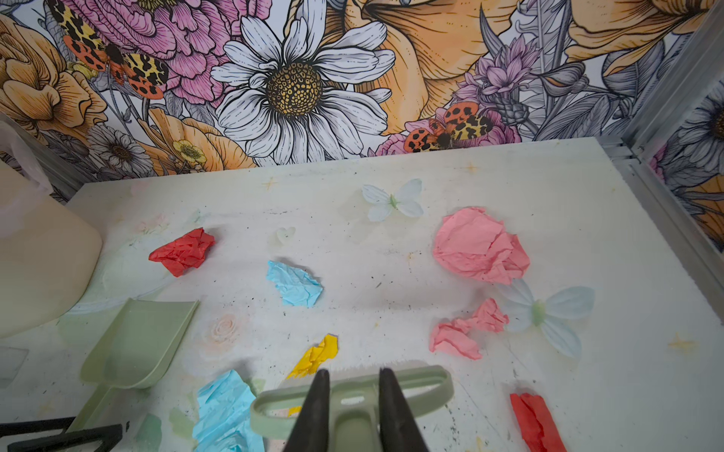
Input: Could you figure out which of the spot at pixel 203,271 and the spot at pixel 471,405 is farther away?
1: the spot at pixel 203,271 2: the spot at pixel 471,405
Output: 1
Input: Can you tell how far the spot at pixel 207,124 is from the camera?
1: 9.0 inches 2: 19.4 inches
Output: 2
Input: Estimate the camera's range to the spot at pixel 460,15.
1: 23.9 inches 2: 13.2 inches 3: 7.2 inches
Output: 2
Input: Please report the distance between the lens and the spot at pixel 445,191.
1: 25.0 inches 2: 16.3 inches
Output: 2
